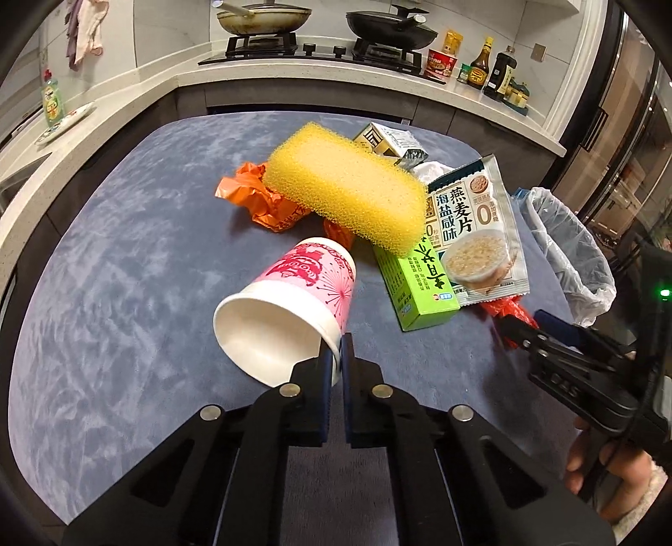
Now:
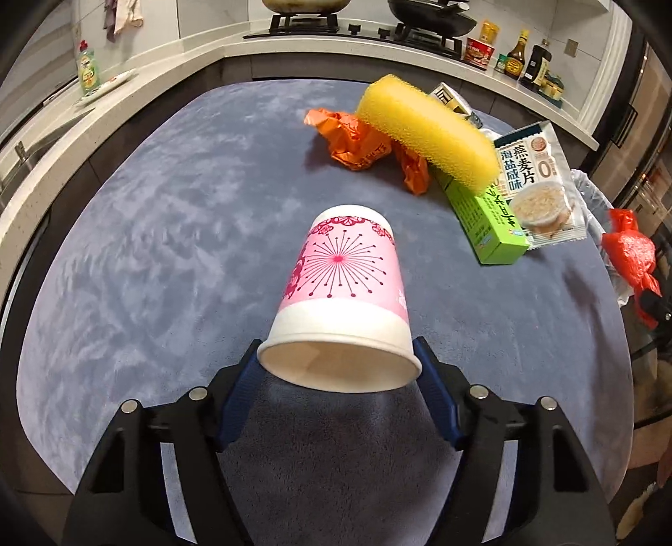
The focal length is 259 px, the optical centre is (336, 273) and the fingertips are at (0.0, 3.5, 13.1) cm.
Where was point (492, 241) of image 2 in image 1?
[412, 312]
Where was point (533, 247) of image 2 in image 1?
[467, 303]
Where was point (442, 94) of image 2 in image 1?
[372, 136]
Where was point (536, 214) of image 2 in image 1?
[470, 269]
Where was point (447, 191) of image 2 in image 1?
[374, 247]
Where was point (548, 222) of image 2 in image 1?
[483, 277]
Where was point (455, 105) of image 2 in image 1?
[385, 147]
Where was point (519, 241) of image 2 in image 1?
[445, 306]
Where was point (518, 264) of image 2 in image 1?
[449, 324]
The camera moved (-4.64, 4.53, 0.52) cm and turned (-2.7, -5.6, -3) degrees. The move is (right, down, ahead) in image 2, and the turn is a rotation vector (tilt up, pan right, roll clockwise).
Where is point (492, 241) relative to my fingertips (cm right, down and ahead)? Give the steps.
In image 1: (412, 312)
Lens distortion: too large to triangulate
Estimated depth ≈ 16.6 cm
Right of the camera ≈ 11.6 cm
Down from the camera ≈ -2.3 cm
From the fingertips = (right, down, depth) − fingertips = (11.6, -2.3, 16.6) − (0.0, 3.5, 13.1) = (11.6, -5.8, 3.5) cm
Between the fingers? no
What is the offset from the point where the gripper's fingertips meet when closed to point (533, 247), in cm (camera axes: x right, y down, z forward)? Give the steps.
In image 1: (467, 303)
Lens distortion: too large to triangulate
Estimated depth ≈ 17.8 cm
Right of the camera ≈ 17.2 cm
Down from the camera ≈ -2.3 cm
From the fingertips = (right, down, depth) − fingertips = (17.2, -2.3, 17.8) − (0.0, 3.5, 13.1) = (17.2, -5.8, 4.7) cm
Between the fingers? no
